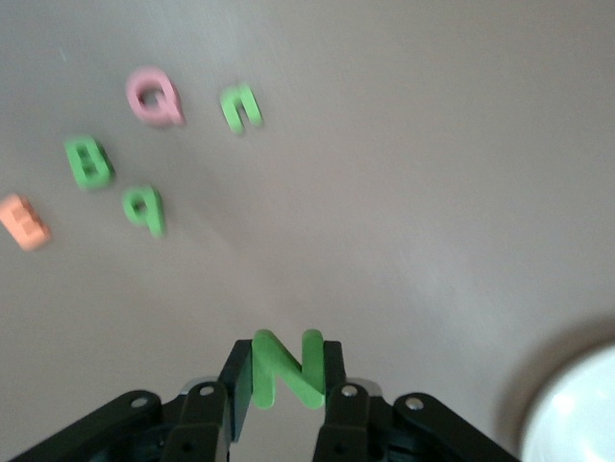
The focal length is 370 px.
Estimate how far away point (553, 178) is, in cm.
28.4
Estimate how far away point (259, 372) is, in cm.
15.0
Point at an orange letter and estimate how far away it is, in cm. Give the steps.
Pixel: (24, 220)
Edge pixels: (9, 232), (34, 213)
Size in pixels = √((34 - 9)² + (232 - 213)²) = 31 px
Physical size ≈ 2.1 cm
Distance from the camera = focal length · physical size / size in pixels = 370 · 2.1 / 31 = 25.1 cm
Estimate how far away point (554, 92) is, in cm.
27.1
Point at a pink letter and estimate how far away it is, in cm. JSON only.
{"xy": [153, 95], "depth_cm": 25.9}
